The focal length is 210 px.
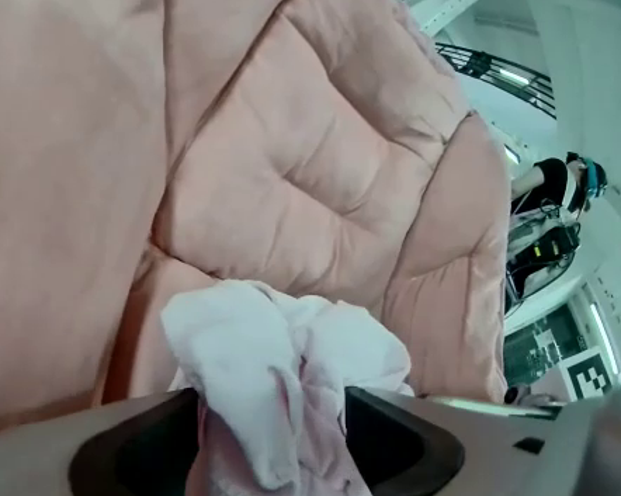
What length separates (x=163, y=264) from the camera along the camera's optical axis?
155 mm

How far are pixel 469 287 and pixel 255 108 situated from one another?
36.0 centimetres

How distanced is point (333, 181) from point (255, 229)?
5.02 inches

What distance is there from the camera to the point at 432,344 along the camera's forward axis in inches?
10.48

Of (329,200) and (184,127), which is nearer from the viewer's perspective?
(184,127)

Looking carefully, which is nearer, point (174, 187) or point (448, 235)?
point (174, 187)

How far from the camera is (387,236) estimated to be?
32.9 centimetres

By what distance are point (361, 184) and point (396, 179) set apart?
6.5 centimetres

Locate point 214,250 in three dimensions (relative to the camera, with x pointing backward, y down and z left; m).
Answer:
(-0.200, 0.001, 0.096)

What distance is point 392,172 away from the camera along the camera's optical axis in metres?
0.318

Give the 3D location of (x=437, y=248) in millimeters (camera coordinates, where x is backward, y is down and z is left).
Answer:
(-338, -5, -211)

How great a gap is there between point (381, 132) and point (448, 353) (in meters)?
0.327

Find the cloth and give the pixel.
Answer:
(277,392)

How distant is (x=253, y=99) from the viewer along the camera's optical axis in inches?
7.57

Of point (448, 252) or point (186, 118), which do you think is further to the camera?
point (448, 252)

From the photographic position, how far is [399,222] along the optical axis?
1.092ft

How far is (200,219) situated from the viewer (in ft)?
0.599

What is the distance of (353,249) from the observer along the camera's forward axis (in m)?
0.312
